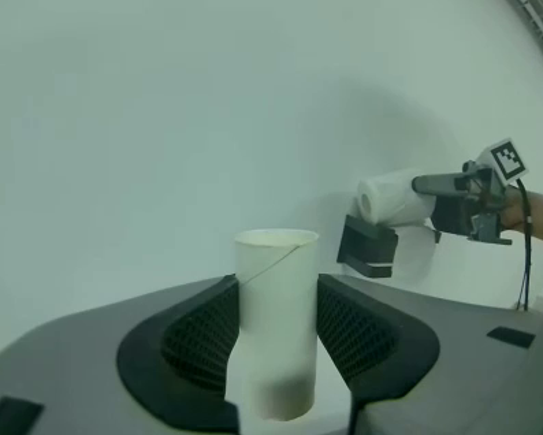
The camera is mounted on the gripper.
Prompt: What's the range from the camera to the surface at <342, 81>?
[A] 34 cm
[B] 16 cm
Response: A

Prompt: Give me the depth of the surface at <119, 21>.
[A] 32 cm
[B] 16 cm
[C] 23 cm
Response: C

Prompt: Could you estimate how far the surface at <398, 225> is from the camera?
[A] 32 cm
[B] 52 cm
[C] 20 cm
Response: A

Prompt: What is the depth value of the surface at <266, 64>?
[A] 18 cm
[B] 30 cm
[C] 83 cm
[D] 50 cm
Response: B

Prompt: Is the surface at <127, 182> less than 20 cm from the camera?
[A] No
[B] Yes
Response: A

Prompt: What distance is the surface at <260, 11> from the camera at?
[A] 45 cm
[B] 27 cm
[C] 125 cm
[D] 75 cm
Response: B

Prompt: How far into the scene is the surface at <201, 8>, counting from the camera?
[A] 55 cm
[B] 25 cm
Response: B

